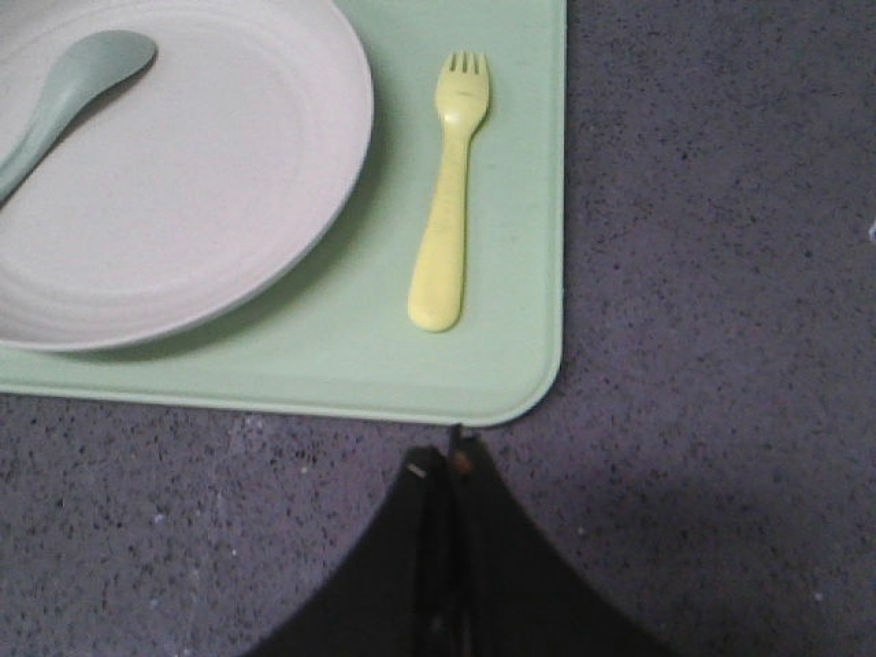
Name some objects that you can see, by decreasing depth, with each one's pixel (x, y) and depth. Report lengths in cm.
gray-green spoon: [97, 62], 33.3 cm
yellow fork: [463, 88], 33.0 cm
white plate: [186, 195], 31.5 cm
light green tray: [334, 337], 28.3 cm

